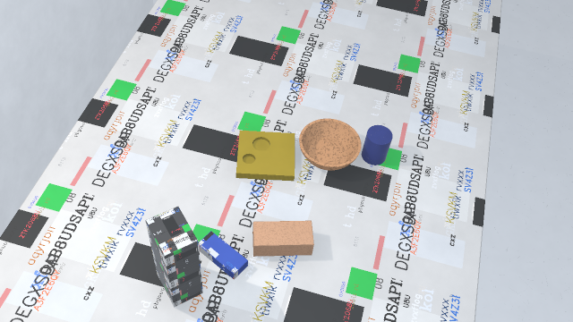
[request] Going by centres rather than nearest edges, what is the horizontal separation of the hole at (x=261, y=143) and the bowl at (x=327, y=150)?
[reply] 12 cm.
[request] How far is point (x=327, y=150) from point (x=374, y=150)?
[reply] 8 cm.
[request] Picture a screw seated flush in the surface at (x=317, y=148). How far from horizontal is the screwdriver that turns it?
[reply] 90 degrees.
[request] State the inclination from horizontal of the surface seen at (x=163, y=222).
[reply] 0 degrees.
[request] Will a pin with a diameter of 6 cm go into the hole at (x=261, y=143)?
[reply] No.
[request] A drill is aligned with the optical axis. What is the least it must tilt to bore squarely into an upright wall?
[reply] 52 degrees.
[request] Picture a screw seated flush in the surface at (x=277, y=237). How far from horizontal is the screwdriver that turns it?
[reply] 90 degrees.
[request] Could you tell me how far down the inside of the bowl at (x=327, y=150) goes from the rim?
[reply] 3 cm.
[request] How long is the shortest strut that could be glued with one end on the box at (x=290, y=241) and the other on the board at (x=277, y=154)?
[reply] 10 cm.
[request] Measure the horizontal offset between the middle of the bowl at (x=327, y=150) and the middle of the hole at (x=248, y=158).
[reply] 14 cm.
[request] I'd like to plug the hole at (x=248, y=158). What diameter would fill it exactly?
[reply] 2 cm.
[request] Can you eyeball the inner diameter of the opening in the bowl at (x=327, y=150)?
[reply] 10 cm.
